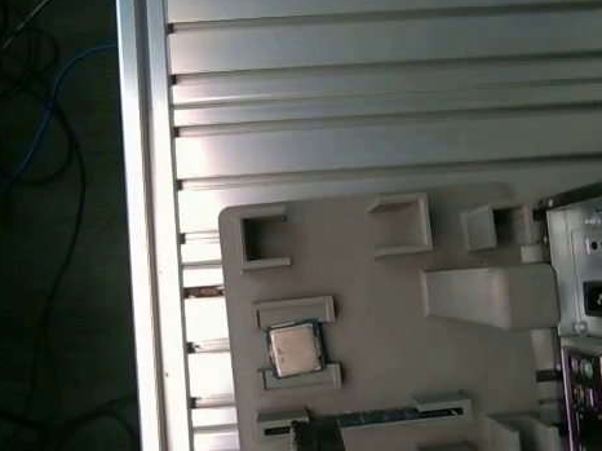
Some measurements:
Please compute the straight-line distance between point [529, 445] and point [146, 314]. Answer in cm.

28.3 centimetres

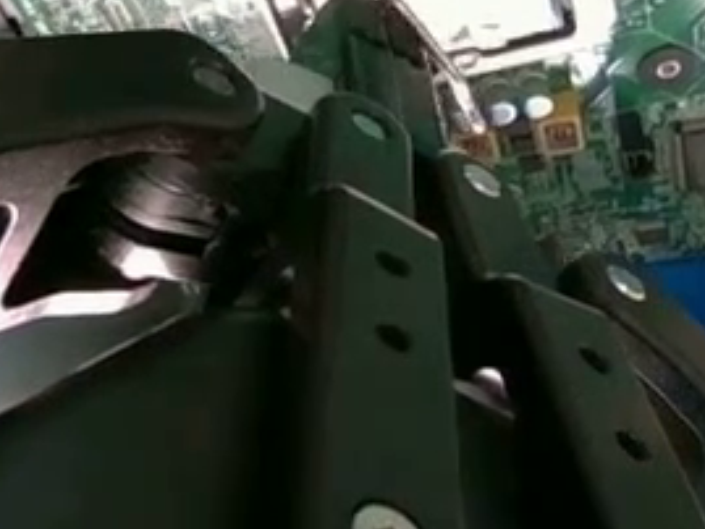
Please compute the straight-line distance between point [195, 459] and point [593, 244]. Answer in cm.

20.2 centimetres

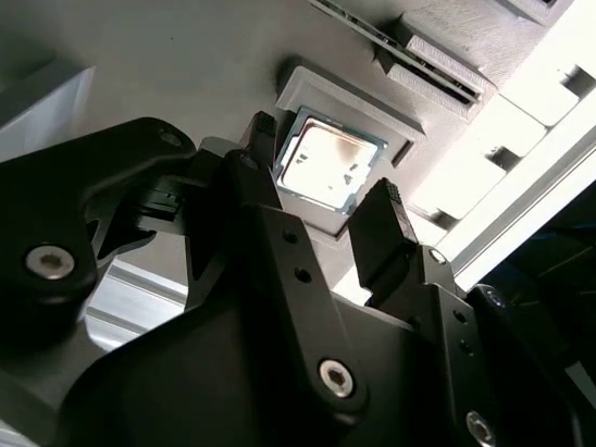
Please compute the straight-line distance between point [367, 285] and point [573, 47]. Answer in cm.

12.5 centimetres

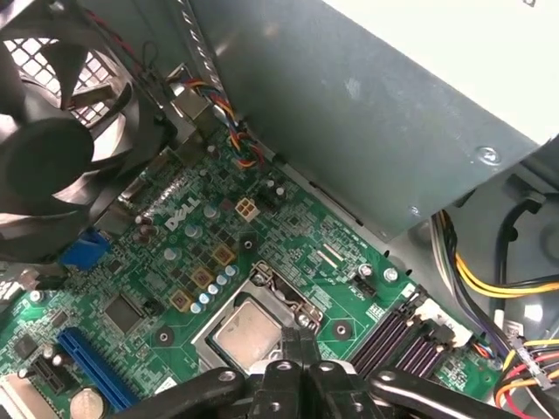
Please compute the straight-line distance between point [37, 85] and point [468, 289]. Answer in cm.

24.2 centimetres

